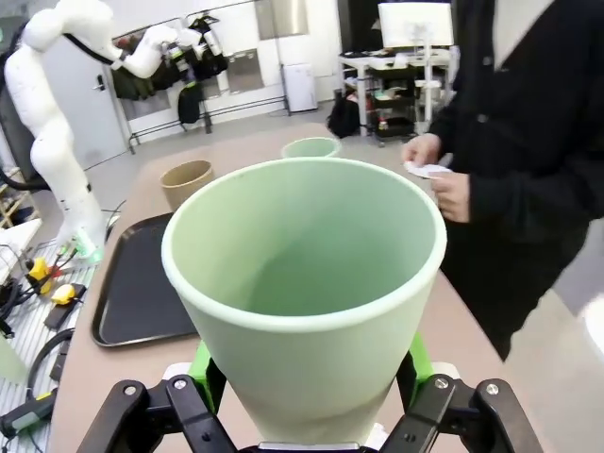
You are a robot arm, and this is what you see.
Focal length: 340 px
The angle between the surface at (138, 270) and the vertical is 90 degrees.
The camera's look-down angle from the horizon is 35 degrees.
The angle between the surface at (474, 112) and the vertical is 13 degrees.
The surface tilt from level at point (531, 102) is 85 degrees.
